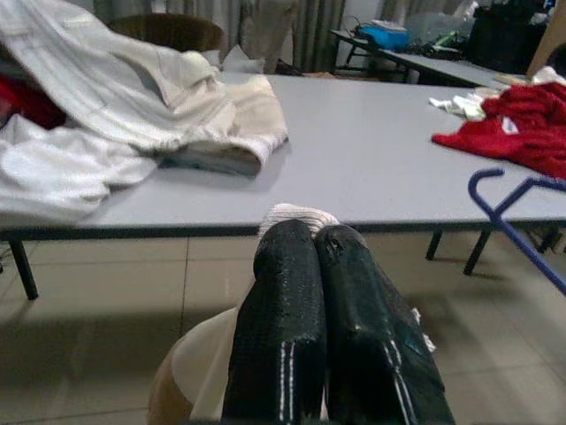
Which of the two, the spot at pixel <236, 184> or the spot at pixel <30, 204>, is further from the camera? The spot at pixel <236, 184>.
Estimate the real-world distance between the spot at pixel <224, 225> and the spot at pixel <30, 204>. 6.8 inches.
How far away from the viewer does the spot at pixel <119, 406> sit? 32.2 inches.
What depth would a depth sensor at the camera report for the spot at pixel <263, 154>? 17.6 inches.
From where this photo was taken, how far away is the spot at pixel <16, 189>? 12.5 inches.
What's the distance from my viewpoint to the spot at pixel <224, 225>? 14.8 inches.
What's the z-distance of the spot at pixel <64, 343> from the camera? 34.7 inches.
